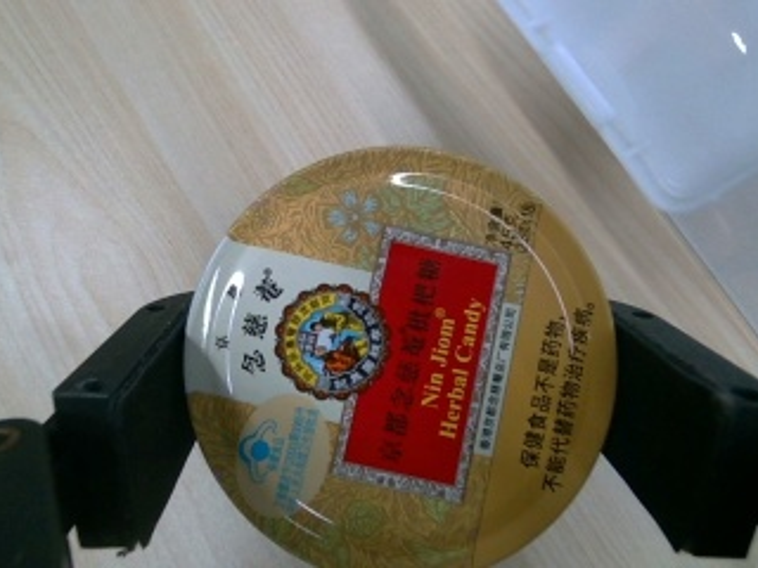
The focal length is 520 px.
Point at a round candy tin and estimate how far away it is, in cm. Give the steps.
Location: (399, 346)
Edges: (185, 357), (614, 357)
Size in the image = 614 − 185 = 429 px
Actual size ≈ 6.6 cm
Depth = focal length × actual size ÷ size in the image = 520 × 6.6 ÷ 429 = 8.0 cm
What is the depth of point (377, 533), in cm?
7.7
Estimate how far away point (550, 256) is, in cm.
7.9
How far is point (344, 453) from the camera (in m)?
0.078
